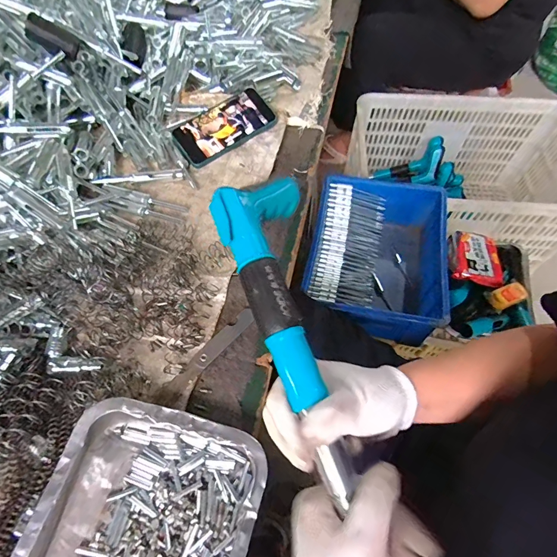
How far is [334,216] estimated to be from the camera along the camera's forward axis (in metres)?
0.797

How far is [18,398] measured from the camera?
33.9 cm

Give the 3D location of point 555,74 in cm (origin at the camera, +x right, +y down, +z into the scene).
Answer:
(115.3, -84.8, 151.7)

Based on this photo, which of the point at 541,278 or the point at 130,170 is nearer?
the point at 130,170

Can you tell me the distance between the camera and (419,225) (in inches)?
32.40

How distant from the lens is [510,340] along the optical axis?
342mm

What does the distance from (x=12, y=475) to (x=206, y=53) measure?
2.177 ft

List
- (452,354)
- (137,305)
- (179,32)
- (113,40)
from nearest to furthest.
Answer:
(452,354) < (137,305) < (113,40) < (179,32)

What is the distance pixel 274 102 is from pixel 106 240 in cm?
38.1

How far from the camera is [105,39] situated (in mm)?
534

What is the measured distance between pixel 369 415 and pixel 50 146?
51.8cm

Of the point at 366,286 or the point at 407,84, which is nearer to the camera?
the point at 366,286

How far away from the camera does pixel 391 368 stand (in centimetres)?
30.1

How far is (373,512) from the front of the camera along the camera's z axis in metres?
0.212

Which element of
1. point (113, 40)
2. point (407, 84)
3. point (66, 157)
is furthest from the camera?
point (407, 84)

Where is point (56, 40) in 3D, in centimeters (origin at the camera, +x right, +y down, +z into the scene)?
(-30.9, -33.1, 48.7)

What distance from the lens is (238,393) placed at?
0.368m

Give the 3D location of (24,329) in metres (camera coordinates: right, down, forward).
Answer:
(-0.290, 0.059, 0.385)

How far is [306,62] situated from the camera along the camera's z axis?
0.676 meters

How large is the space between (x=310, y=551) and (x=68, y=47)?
0.657 meters

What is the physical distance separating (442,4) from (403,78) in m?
0.184

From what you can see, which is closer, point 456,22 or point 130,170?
point 130,170

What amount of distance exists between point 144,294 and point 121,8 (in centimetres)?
54.3
